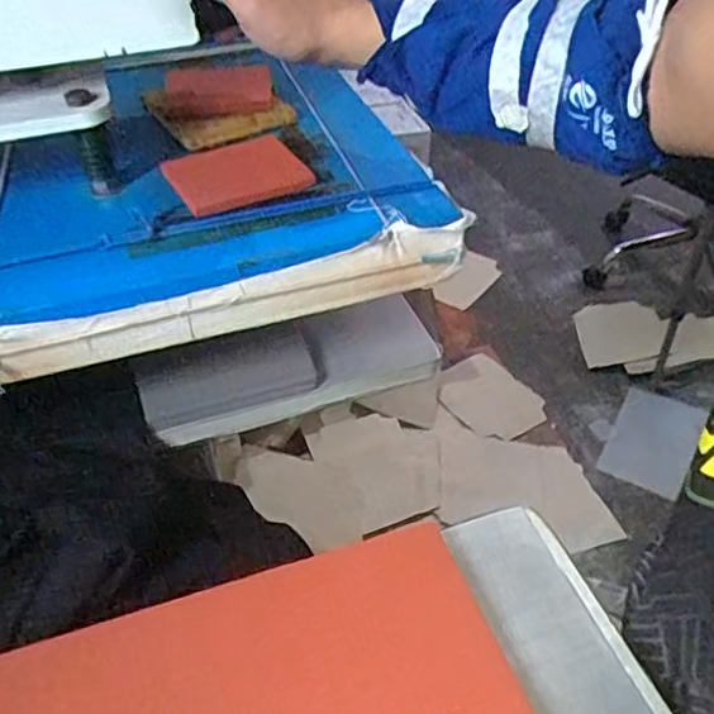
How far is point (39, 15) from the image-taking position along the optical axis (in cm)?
51.5

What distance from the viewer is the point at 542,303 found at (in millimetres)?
2173

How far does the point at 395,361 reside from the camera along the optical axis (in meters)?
0.577

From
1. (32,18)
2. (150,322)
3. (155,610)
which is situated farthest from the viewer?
(32,18)

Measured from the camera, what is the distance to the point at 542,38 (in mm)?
403

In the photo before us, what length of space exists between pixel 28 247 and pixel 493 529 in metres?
0.345

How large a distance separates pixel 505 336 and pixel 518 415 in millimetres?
326

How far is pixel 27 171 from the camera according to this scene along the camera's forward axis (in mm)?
468

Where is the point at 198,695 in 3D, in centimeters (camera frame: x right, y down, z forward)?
(-8.1, 17.4, 36.7)

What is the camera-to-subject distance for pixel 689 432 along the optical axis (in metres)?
1.695

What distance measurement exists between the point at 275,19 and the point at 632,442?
59.12 inches

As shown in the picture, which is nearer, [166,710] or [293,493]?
[166,710]

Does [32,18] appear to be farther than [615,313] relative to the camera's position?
No

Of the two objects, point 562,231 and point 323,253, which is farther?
point 562,231

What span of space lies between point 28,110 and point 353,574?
356 mm

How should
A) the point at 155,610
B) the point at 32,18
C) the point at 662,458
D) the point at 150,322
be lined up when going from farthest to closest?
the point at 662,458 → the point at 32,18 → the point at 150,322 → the point at 155,610

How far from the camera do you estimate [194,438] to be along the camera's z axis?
21.38 inches

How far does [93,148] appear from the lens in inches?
19.06

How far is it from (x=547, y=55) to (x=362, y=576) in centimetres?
31.8

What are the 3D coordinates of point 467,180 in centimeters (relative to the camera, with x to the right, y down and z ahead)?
(38.3, -61.1, 247.5)

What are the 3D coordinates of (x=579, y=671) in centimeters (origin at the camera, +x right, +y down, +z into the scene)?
(12.0, 17.0, 38.8)

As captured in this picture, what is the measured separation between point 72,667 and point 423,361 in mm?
330

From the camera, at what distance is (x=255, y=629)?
1.286 ft
